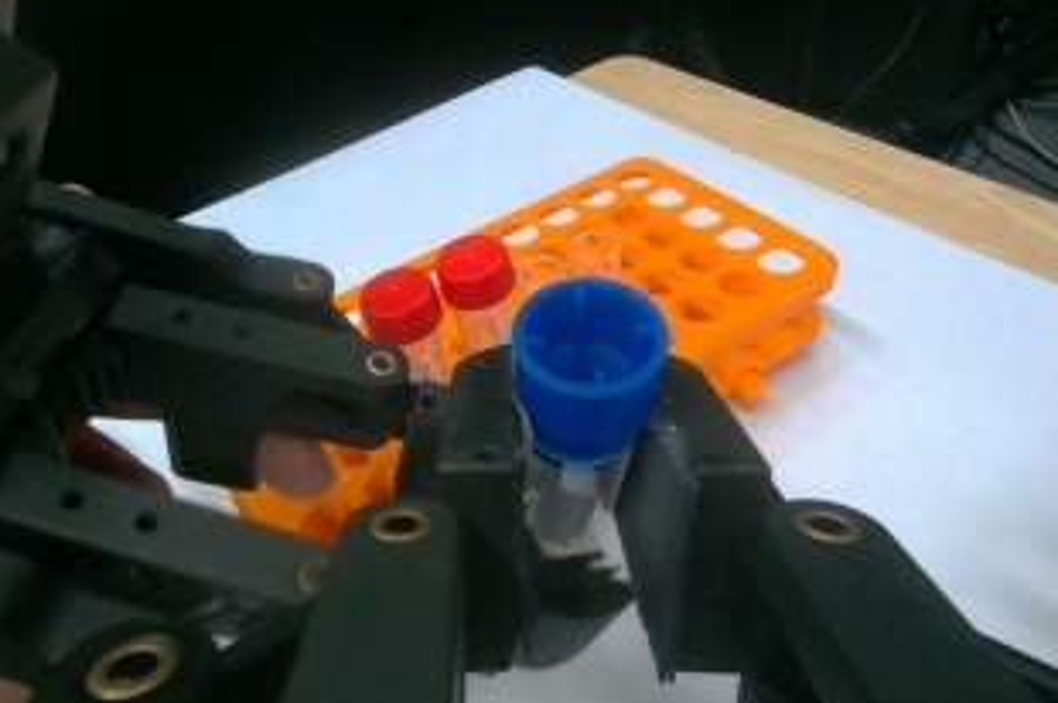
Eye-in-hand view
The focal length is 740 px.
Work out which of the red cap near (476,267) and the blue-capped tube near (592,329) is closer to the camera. The closer one is the blue-capped tube.
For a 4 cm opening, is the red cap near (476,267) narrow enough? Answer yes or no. yes
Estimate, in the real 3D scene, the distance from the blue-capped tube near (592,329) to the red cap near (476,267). Looks like 12.7 cm.
